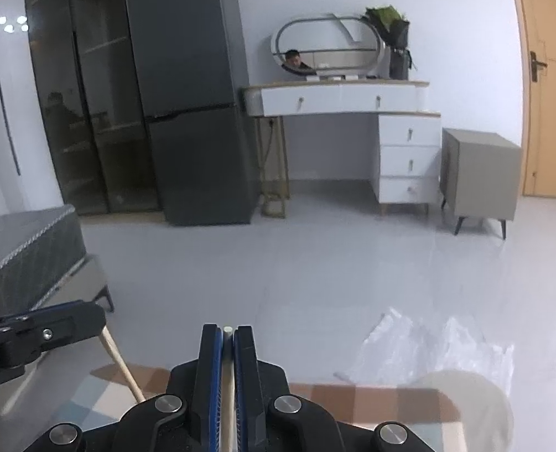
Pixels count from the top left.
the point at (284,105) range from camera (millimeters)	1587
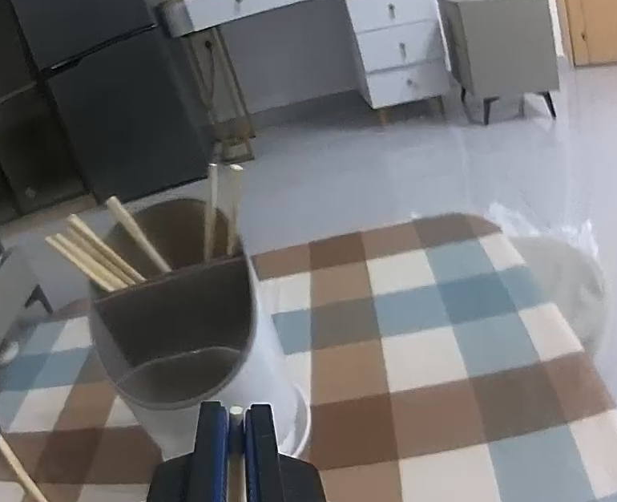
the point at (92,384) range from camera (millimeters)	451
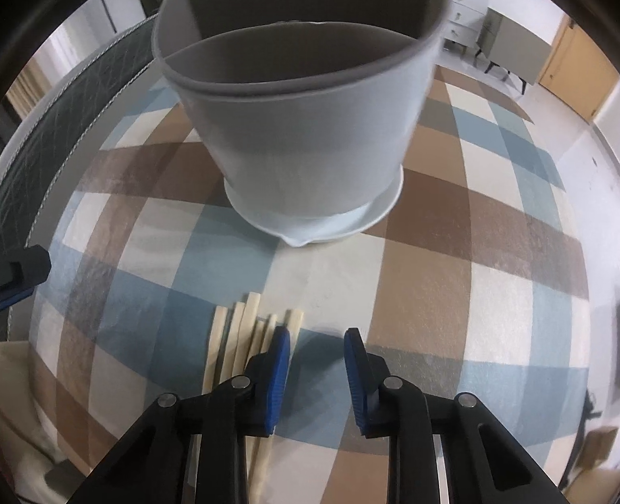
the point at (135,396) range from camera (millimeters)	115
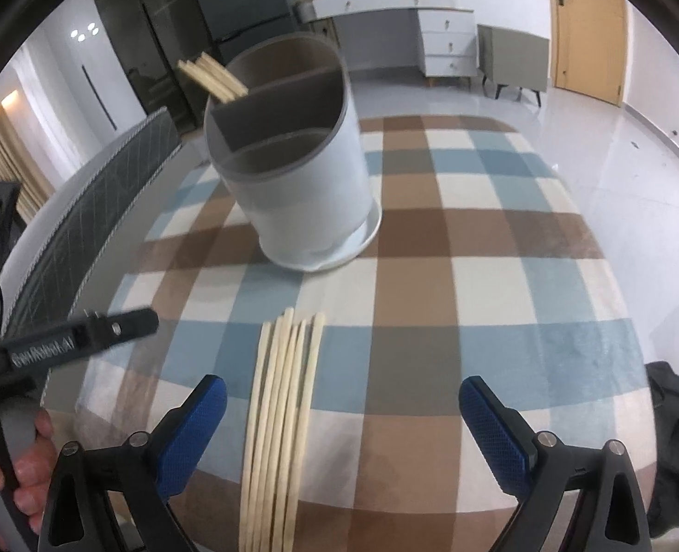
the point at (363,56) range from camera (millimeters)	1672
